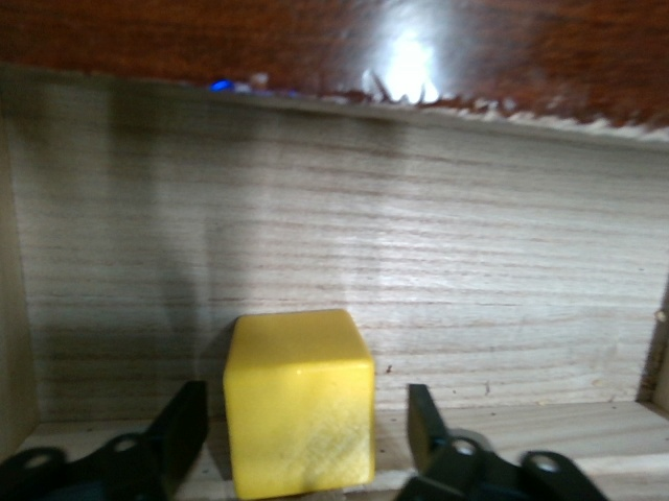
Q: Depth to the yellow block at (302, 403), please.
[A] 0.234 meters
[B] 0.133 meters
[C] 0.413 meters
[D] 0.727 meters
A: B
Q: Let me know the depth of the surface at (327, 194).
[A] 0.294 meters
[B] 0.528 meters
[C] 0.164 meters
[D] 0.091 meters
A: C
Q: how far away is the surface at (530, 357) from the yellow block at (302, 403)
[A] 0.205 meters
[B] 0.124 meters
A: B
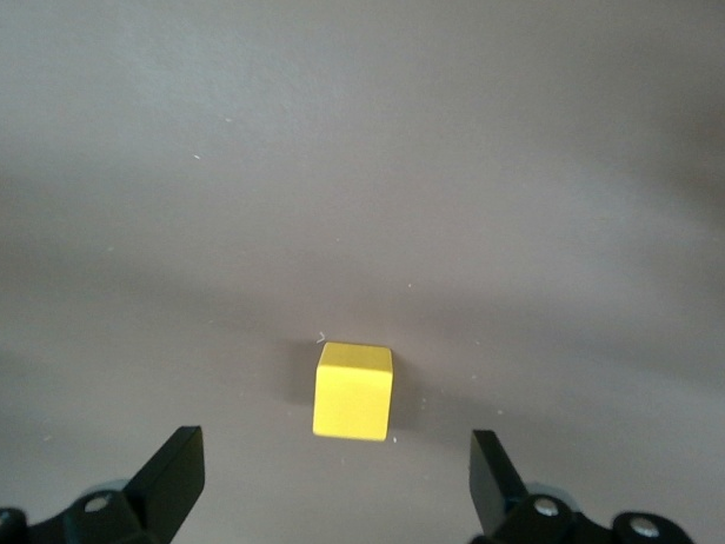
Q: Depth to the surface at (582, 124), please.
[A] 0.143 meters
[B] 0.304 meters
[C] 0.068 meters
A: B
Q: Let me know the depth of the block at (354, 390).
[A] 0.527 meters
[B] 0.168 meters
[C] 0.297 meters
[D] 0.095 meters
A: C
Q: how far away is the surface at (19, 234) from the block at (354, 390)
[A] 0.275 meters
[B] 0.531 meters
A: A
